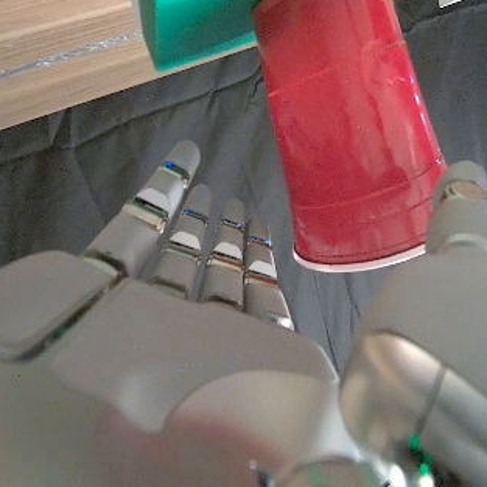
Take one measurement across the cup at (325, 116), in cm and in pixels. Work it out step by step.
True size ~ 7.1 cm
Edge pixels: (272, 126), (422, 99)
Size in pixels = sqrt((422 - 272)**2 + (126 - 99)**2) = 152 px
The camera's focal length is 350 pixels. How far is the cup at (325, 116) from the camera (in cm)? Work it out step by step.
Distance from the camera = focal length * true size / size in pixels = 350 * 7.1 / 152 = 16.3 cm
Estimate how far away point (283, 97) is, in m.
0.17
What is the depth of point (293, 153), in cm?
17.2
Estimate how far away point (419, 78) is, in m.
0.88
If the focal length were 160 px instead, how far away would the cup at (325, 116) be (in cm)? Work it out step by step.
Distance from the camera = focal length * true size / size in pixels = 160 * 7.1 / 152 = 7.5 cm
